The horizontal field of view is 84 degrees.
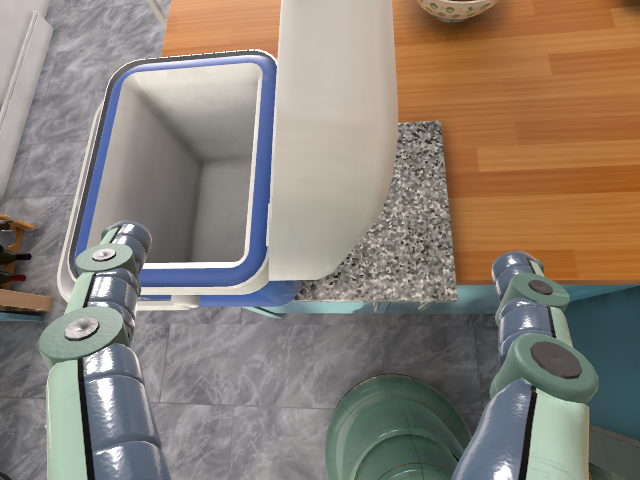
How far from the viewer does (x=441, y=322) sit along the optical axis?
1351 millimetres

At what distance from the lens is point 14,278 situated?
4.974 ft

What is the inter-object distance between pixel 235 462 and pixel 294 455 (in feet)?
0.727

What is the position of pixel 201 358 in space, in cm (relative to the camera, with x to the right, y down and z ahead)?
(-47.8, 47.8, 142.2)

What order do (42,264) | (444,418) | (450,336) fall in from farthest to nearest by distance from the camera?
(42,264) > (450,336) > (444,418)

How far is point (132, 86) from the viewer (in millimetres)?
397

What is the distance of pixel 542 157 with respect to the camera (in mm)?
534

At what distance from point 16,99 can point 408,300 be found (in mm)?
2351

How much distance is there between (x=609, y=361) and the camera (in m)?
0.757

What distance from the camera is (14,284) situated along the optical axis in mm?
1625

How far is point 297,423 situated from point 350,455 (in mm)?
475

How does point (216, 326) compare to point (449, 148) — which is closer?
point (449, 148)

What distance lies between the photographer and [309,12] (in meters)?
0.137

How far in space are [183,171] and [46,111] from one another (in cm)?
200.8

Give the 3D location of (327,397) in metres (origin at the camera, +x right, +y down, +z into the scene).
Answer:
(0.028, 0.590, 1.323)

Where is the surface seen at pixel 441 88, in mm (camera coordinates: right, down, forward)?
(203, -254, 591)

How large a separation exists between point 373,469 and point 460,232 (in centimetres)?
53.6

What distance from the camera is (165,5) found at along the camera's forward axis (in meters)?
2.041

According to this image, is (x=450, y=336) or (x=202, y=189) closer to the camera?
(x=202, y=189)

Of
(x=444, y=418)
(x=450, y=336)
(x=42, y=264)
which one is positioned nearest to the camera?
(x=444, y=418)

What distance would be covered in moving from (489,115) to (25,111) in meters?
2.347

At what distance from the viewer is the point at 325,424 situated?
129.7 cm
